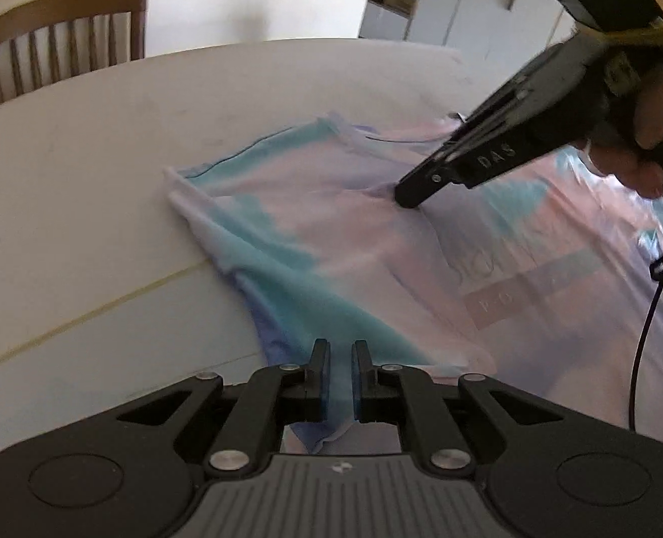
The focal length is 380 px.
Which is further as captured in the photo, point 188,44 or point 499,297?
point 188,44

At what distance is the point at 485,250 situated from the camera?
23.2 centimetres

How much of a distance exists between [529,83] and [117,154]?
261mm

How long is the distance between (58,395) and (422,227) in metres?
0.219

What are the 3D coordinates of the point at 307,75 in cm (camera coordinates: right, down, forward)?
(-2.6, -19.8, 35.2)

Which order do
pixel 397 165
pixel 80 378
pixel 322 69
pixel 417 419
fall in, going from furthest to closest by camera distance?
1. pixel 322 69
2. pixel 397 165
3. pixel 80 378
4. pixel 417 419

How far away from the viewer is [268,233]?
0.197 metres

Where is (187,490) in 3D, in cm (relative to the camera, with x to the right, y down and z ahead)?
(-2.4, 3.7, 5.1)

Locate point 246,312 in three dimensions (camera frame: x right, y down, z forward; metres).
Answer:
(-0.040, 0.021, 0.174)

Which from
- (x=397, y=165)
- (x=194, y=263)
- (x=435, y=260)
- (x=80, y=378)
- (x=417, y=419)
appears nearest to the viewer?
(x=417, y=419)

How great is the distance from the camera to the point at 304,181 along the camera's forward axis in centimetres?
23.4

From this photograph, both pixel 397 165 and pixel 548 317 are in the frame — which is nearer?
pixel 548 317

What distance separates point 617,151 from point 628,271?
0.162m

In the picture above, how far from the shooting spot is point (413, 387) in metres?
0.088

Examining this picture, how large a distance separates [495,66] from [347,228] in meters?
0.567

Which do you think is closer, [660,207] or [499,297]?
[499,297]

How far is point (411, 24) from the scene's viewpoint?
7.254 ft

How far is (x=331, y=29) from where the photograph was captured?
112.9cm

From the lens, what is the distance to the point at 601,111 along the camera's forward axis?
120 millimetres

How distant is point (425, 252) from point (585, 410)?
135 mm

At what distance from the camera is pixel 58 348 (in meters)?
0.140

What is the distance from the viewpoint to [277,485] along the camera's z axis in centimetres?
5.5

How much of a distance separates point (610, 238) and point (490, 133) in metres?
0.220
